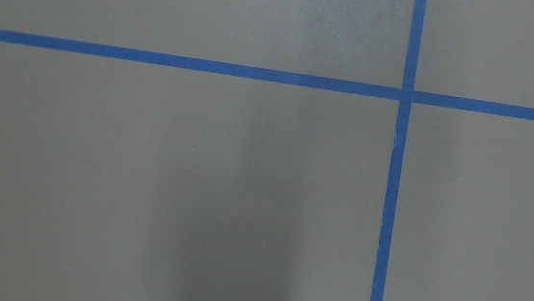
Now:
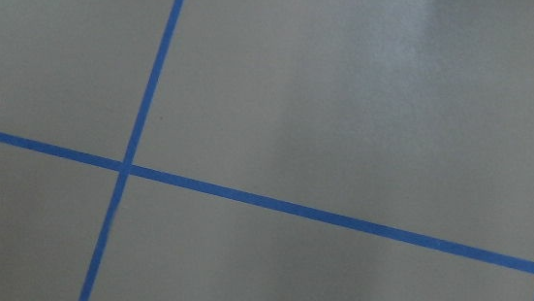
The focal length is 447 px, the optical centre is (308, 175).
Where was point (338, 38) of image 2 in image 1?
out of view
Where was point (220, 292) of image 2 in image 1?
[67, 153]
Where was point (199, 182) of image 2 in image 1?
[33, 36]
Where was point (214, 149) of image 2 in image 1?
out of view
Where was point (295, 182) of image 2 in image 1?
[140, 27]
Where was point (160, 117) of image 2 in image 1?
out of view
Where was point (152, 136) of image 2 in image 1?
out of view
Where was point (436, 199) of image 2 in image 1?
[294, 34]
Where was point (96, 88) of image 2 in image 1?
out of view
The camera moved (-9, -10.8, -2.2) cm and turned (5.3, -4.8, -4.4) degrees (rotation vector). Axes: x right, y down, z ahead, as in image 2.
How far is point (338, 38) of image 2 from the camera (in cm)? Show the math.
In image 1: out of view, so can't triangulate
Depth by eye ≈ 45.1 cm
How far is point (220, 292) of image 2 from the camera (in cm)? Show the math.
In image 1: (67, 153)
Lens distortion: small
Without the rotation = (67, 153) rotated by (-5.3, 4.8, 4.4) degrees = (114, 178)
Parallax in y = 178 - 292 = -114 px
Pixels from centre = 178 - 175 = 3 px
Depth = (focal length × move down - pixels from centre × move ahead) / parallax = (447 × (-10.8) - 3 × (-2.2)) / (-114) = (-4827.6 - (-6.6)) / (-114) = -4821 / (-114) = 42.3 cm
